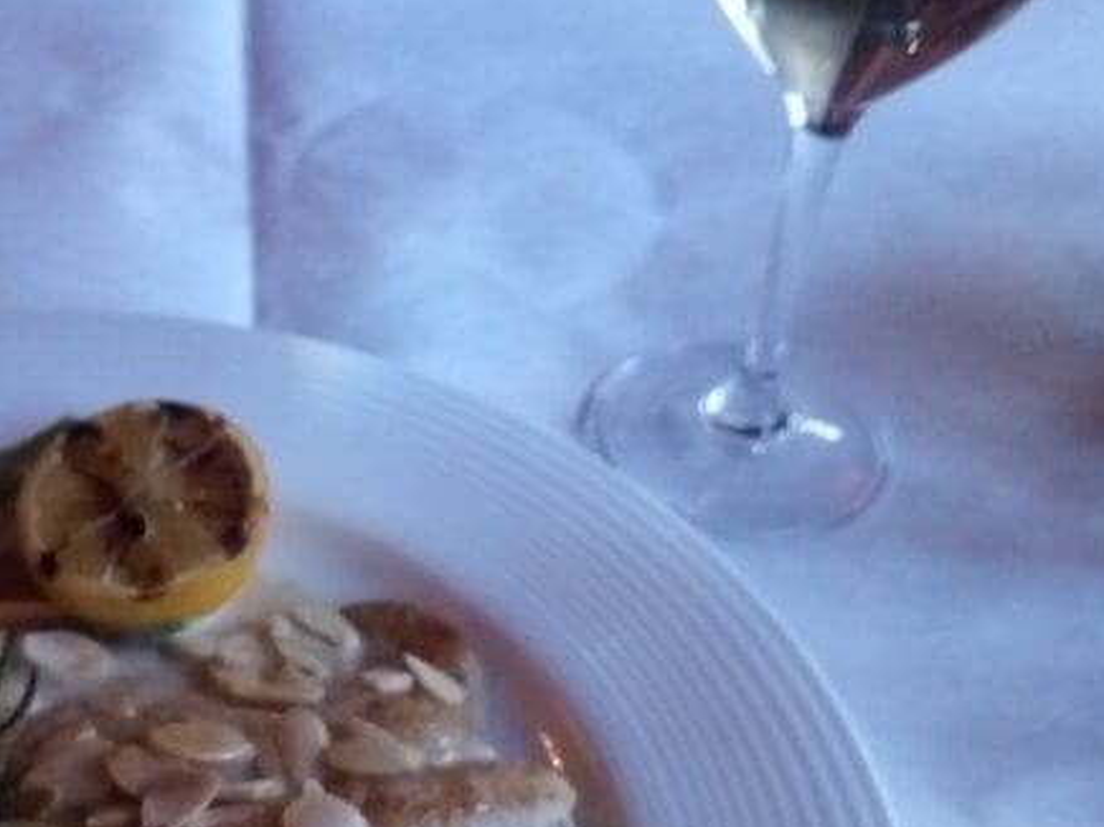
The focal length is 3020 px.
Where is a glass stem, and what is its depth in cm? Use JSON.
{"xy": [780, 282], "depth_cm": 62.7}
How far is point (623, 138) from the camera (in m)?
0.718
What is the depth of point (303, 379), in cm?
63.5
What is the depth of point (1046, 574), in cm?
60.3
